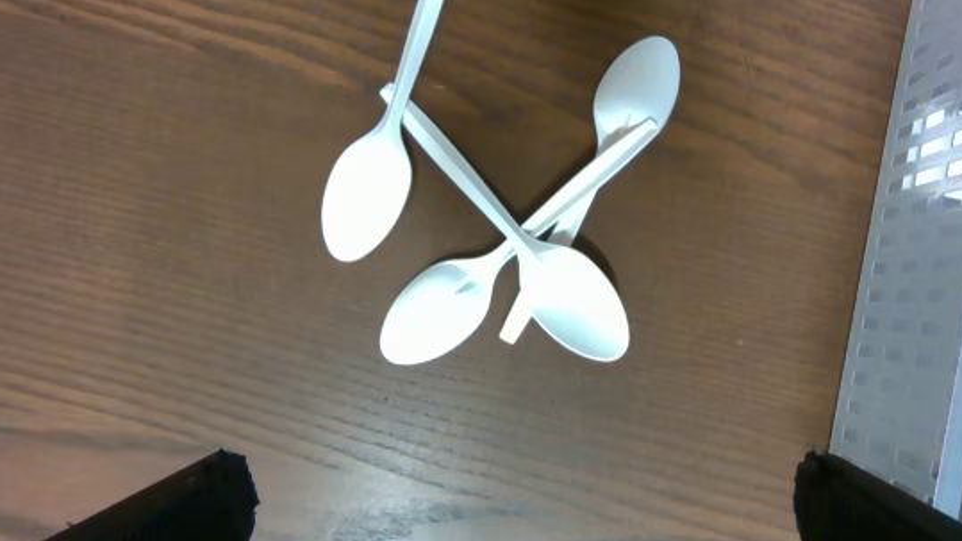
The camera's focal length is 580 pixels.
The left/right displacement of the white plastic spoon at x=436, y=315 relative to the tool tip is 1.5 in to the left.
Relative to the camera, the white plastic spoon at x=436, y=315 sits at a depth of 10.7 in.
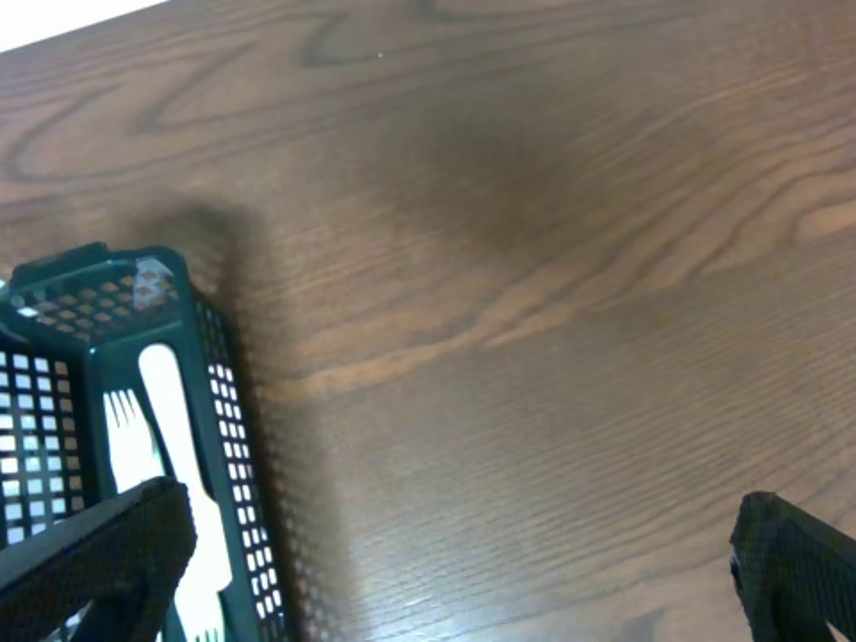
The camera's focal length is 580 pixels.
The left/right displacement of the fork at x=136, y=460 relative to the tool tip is 8.0 in to the left.
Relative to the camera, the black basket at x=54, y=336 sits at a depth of 14.0 in.
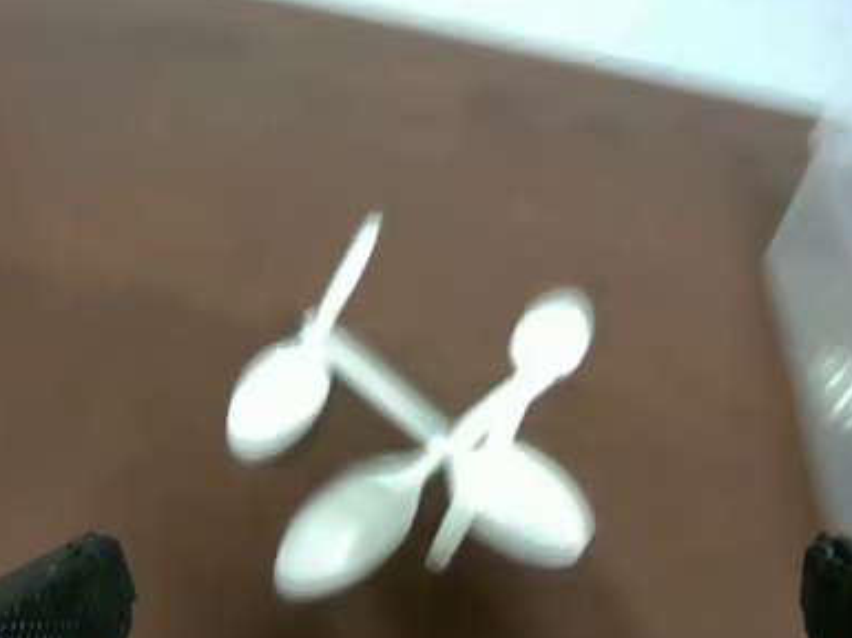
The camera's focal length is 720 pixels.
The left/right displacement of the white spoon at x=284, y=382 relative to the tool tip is 3.0 in to the left.
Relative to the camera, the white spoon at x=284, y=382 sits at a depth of 12.4 in.
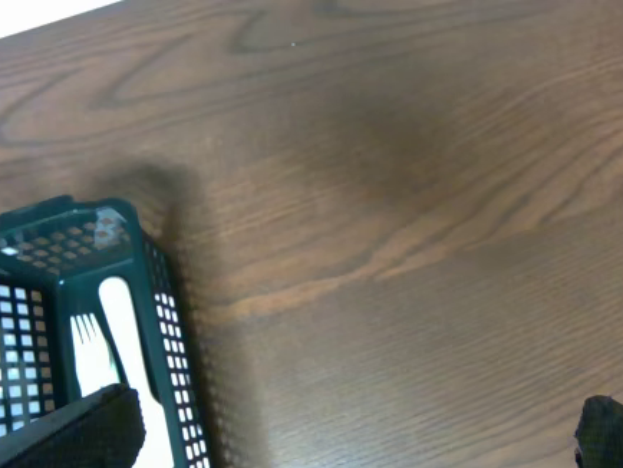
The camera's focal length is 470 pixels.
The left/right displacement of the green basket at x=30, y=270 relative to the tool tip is 9.9 in to the left.
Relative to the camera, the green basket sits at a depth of 14.0 in.
